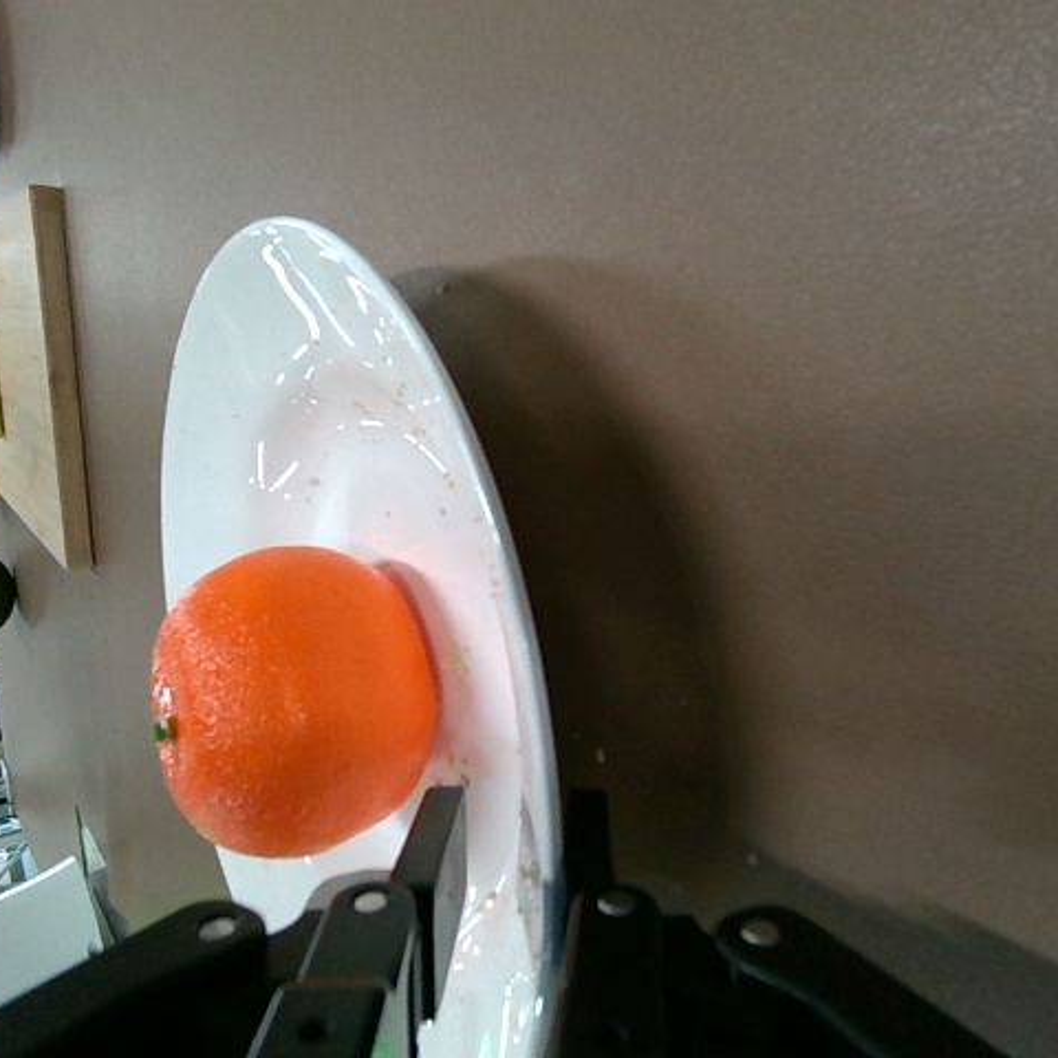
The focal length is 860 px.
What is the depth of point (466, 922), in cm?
18.9
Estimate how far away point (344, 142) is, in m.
0.23
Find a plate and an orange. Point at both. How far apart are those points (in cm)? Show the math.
Plate: at (318, 428), depth ≈ 22.2 cm
Orange: at (294, 695), depth ≈ 17.0 cm
Gap across the image ≈ 6.1 cm
Depth gap = 22.2 − 17.0 = 5.2 cm
Straight-line distance = √(gap across the image² + depth gap²) = √(6.1² + 5.2²) = 8.0 cm
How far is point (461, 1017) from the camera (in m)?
0.19
